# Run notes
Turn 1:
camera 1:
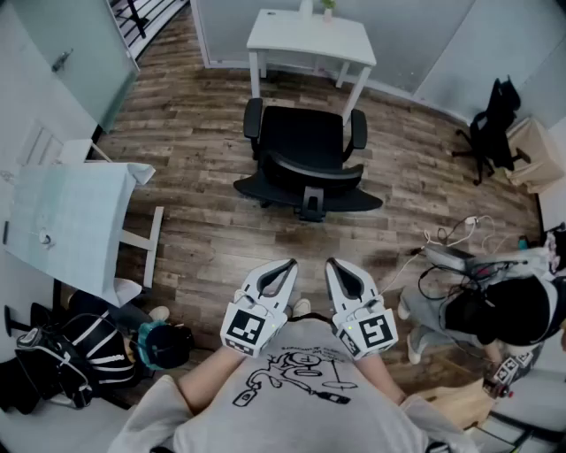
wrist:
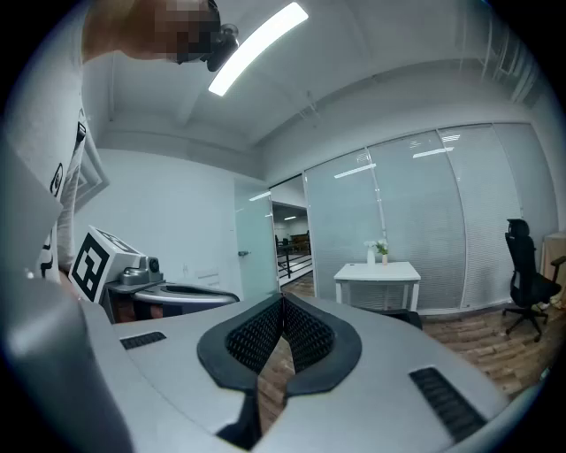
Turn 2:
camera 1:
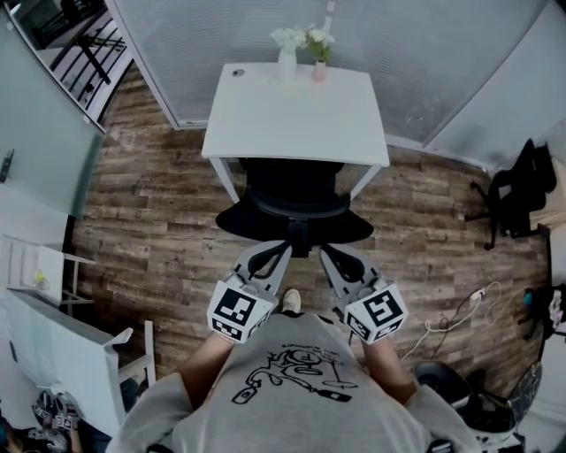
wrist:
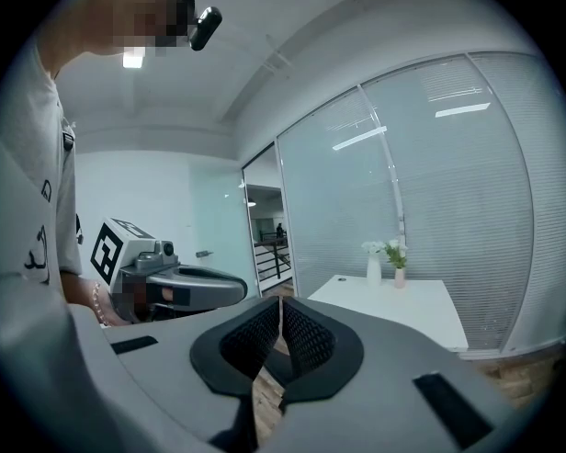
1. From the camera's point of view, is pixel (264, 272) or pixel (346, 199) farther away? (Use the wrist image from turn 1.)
pixel (264, 272)
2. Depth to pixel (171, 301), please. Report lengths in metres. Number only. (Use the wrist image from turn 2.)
0.1
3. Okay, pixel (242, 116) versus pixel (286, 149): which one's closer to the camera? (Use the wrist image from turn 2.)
pixel (286, 149)
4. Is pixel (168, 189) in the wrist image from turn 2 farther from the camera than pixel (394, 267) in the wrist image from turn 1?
yes
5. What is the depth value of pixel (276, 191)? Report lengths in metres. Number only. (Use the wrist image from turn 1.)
2.8
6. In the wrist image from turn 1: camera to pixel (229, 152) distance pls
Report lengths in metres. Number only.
2.1
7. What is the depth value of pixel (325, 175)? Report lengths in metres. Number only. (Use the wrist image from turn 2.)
1.1
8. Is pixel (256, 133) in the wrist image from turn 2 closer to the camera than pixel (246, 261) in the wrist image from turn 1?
yes
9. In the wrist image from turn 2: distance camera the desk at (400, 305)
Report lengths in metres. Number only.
0.5
